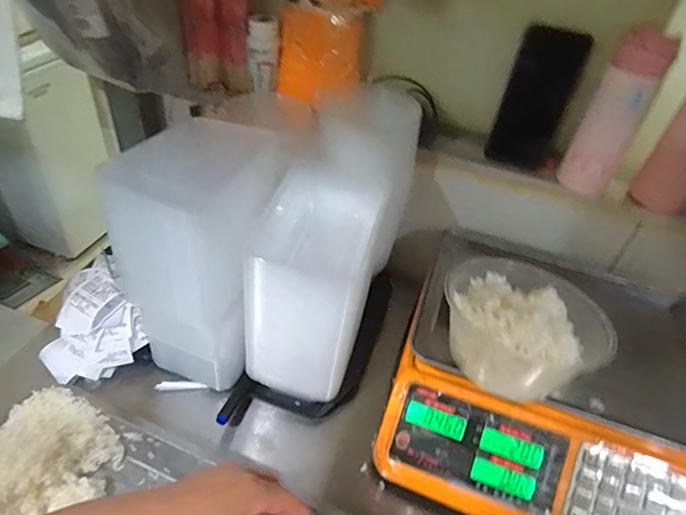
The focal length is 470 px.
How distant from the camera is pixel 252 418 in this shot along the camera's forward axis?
0.589m

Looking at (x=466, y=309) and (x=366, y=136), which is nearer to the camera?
(x=466, y=309)

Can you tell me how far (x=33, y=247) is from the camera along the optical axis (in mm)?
1905

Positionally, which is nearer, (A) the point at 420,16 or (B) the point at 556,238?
(A) the point at 420,16

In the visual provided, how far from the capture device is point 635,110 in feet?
1.730

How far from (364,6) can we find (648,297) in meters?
0.529

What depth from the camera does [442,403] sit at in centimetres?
52.1

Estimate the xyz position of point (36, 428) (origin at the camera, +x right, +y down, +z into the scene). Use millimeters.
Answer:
(-321, 179, 491)

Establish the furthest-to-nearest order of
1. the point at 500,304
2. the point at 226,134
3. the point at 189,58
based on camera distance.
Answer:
the point at 189,58, the point at 226,134, the point at 500,304

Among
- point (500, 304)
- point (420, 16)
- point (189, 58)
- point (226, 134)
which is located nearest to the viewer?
point (500, 304)

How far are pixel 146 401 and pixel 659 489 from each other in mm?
595

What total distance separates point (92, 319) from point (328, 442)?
0.328 meters

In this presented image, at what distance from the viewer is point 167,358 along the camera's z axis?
61.0 centimetres

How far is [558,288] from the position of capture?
521 mm

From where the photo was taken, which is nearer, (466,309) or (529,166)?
(466,309)

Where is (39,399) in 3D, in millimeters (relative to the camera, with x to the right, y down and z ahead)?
(-324, 151, 500)

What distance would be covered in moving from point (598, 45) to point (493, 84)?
128 mm

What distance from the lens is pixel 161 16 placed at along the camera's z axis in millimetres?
610

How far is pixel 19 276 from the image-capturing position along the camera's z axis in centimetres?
185.1

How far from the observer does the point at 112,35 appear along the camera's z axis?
1.759 ft

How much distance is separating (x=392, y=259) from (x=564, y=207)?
245 millimetres

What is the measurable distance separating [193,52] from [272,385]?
46.2 centimetres

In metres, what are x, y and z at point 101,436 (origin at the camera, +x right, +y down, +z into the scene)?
(-0.264, 0.196, 0.513)
